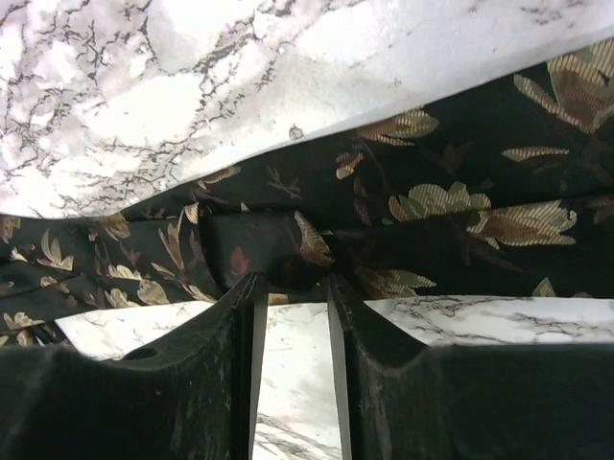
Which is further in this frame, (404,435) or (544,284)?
(544,284)

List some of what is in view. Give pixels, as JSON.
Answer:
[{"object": "tie", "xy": [432, 163]}]

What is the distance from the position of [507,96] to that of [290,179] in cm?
7.6

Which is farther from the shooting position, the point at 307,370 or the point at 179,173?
the point at 307,370

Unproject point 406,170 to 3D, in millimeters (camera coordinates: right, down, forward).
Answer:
(31, -20, 120)

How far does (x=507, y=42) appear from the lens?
0.326 ft

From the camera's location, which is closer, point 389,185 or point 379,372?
point 379,372

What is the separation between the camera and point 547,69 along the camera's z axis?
9.1cm

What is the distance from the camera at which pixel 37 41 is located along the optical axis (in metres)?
0.173

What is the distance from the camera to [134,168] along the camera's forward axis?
0.186 meters

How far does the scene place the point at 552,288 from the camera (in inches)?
4.76

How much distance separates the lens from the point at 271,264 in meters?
0.158

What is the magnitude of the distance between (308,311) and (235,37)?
0.121 m

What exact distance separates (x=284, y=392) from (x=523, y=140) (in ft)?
0.621

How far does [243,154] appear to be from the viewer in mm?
154

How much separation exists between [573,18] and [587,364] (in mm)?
97

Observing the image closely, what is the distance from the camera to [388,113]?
12.2 centimetres

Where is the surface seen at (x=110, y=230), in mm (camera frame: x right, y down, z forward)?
(-107, -1, 201)
